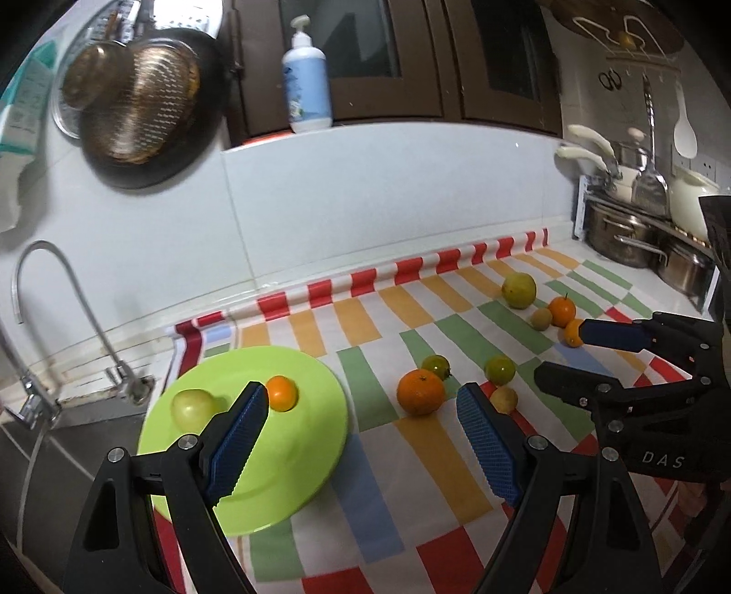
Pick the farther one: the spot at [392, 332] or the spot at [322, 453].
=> the spot at [392, 332]
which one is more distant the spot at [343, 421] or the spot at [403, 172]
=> the spot at [403, 172]
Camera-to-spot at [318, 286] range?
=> 15.4 inches
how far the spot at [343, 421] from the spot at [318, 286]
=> 8.6 inches
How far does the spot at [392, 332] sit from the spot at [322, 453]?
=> 7.1 inches
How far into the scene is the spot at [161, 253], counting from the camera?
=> 12.4 inches
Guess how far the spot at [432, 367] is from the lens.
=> 10.0 inches
